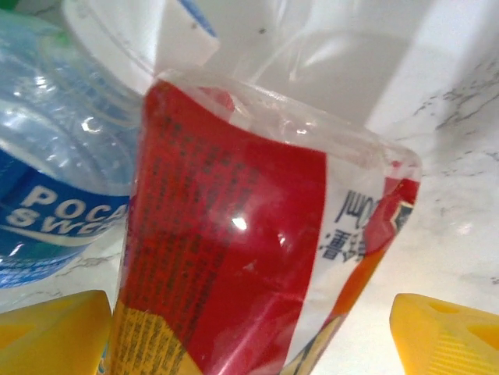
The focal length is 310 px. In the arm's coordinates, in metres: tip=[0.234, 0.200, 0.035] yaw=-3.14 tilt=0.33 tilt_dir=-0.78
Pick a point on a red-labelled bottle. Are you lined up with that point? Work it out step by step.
Red-labelled bottle: at (227, 258)
Spot straight below the gripper: (267, 270)
Offset right in the image ≈ 0.003 m
Offset up in the image ≈ 0.030 m
Image right, in the arm's axes = (cos(yaw), sin(yaw)) = (cos(-3.14), sin(-3.14)) = (-1.000, -0.002)
Image up, in the arm's axes = (-sin(yaw), cos(yaw)) = (0.002, -1.000)
Move = offset right · image right + offset up · image up = 0.003 · (-1.000, -0.002) + 0.030 · (0.002, -1.000) = (-0.003, -0.030) m
Target = tip + move = (0.234, 0.200) + (-0.003, -0.030) = (0.231, 0.170) m
Length of the move = √((-0.003)² + (-0.030)²) = 0.030 m
Lined up (within 0.02 m)? 0.030 ≥ 0.02, so no
